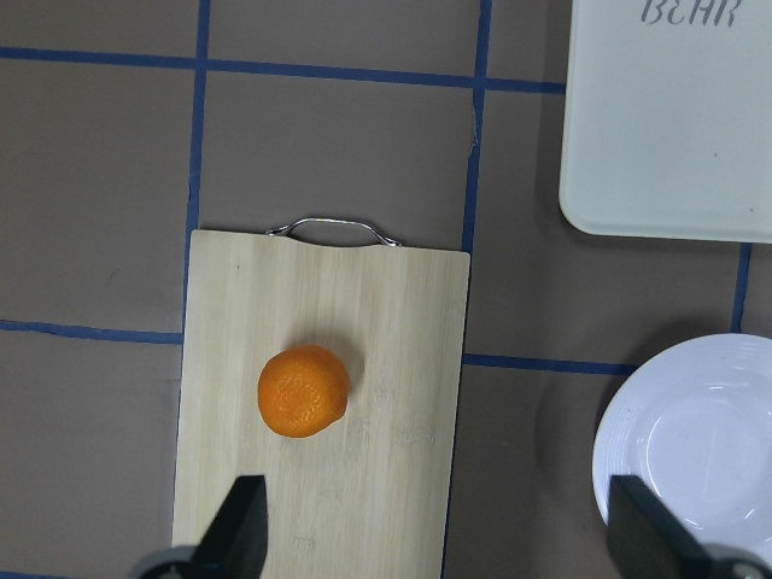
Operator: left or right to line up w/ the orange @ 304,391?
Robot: Left.
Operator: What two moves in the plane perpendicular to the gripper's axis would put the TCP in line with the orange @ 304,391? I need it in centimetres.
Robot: Left: 7.8 centimetres, down: 4.7 centimetres.
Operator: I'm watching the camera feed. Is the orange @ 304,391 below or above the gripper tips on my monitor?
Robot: Above.
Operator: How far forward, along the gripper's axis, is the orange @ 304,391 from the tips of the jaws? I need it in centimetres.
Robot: Approximately 25.6 centimetres.
